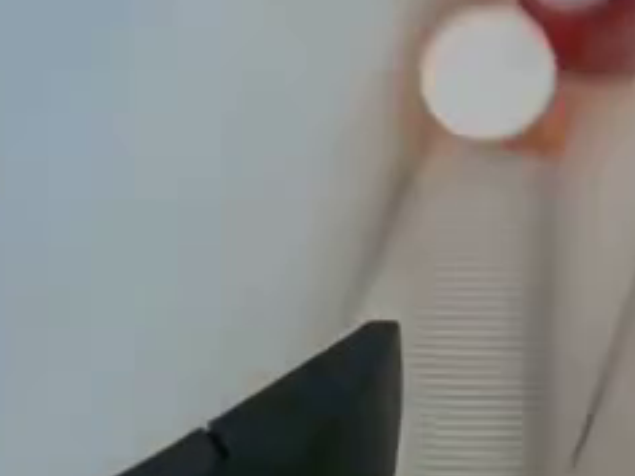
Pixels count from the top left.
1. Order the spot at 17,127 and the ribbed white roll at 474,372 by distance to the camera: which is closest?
the ribbed white roll at 474,372
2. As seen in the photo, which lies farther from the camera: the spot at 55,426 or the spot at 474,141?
the spot at 55,426
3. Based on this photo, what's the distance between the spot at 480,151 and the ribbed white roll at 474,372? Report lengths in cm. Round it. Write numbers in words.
eight centimetres
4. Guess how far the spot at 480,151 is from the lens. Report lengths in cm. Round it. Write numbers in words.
thirty-two centimetres
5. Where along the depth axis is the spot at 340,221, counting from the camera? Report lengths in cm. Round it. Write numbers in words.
thirty-six centimetres
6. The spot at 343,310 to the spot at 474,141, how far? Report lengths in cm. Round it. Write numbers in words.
nine centimetres
